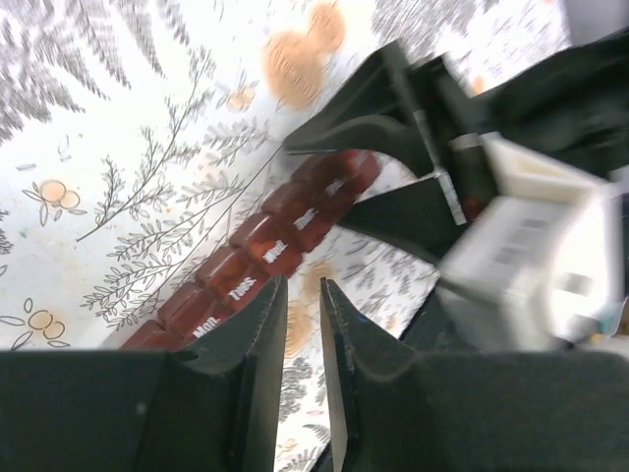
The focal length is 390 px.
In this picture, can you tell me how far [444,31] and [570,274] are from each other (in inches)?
11.37

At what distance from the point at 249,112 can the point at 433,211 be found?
0.124 metres

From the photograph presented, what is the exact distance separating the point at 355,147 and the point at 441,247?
7.2 cm

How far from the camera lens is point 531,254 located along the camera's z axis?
110 millimetres

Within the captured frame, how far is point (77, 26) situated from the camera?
171 millimetres

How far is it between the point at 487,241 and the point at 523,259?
1.3 centimetres

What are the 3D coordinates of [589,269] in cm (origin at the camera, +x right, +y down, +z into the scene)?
(7.9, 0.9, 10.7)

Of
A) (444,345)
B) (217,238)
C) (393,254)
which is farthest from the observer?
(444,345)

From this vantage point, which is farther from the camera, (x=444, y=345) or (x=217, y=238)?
(x=444, y=345)

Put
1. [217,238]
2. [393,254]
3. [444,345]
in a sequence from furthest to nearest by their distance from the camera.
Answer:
[444,345] > [393,254] > [217,238]

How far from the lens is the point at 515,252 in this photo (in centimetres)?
11.3

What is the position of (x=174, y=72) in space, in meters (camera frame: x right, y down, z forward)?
(-0.069, -0.087, 0.199)

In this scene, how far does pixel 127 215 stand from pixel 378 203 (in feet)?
0.498

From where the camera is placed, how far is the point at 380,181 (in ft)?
0.996

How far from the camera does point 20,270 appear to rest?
17.2 centimetres

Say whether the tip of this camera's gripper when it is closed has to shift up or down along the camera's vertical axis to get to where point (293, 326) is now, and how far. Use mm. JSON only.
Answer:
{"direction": "down", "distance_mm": 44}

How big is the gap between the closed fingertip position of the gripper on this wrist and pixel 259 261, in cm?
7.7

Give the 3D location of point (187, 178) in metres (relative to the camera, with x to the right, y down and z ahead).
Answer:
(-0.066, -0.034, 0.212)

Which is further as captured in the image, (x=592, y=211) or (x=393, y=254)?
(x=393, y=254)

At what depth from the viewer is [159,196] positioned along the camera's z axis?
0.204 meters

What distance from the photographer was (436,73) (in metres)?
0.187

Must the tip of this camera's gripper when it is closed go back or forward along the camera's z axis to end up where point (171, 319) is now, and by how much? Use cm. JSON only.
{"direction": "forward", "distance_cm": 5.1}

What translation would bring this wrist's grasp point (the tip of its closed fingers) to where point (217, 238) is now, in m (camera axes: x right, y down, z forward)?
(-0.051, -0.019, 0.078)

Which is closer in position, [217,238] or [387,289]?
[217,238]

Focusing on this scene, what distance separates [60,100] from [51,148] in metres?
0.022

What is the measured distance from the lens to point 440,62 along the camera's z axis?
189 millimetres

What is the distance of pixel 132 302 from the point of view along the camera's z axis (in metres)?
0.204
